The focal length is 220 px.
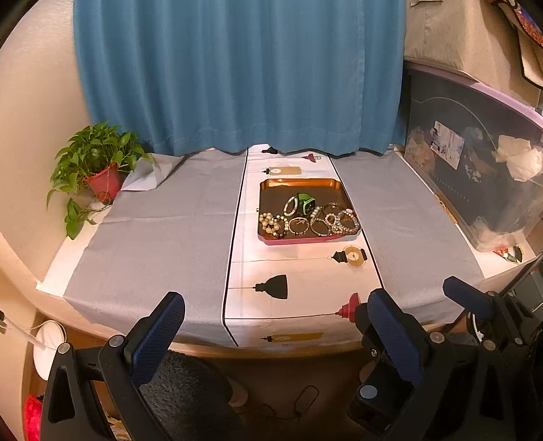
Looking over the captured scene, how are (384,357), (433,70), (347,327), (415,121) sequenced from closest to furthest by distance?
(384,357), (347,327), (433,70), (415,121)

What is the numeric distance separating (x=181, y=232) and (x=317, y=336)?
0.425m

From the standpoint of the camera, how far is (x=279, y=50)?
55.1 cm

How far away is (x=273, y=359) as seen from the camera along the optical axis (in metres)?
0.745

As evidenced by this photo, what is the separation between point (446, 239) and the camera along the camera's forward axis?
0.473 m

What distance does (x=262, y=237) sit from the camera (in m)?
0.510

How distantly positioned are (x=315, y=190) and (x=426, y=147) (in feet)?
1.581

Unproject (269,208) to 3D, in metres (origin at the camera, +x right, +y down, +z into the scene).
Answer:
(-0.005, -0.032, 0.605)

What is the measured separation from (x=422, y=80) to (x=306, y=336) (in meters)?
0.902

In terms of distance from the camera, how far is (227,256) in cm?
48.8

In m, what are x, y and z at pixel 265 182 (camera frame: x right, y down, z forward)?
(-0.018, -0.119, 0.683)

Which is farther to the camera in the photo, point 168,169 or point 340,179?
point 168,169

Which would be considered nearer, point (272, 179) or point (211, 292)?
point (211, 292)

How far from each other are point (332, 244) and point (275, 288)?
0.174 metres

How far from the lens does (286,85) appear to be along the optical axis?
0.638 metres

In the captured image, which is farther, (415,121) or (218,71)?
(415,121)

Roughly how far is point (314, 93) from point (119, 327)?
925 mm

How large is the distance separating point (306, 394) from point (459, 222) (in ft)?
2.644

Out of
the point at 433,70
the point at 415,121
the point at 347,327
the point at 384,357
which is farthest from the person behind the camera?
the point at 415,121

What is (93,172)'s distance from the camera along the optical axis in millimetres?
586

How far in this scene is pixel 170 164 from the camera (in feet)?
2.531

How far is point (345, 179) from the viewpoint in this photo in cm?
70.2

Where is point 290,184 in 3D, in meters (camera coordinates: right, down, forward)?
(0.058, -0.112, 0.685)
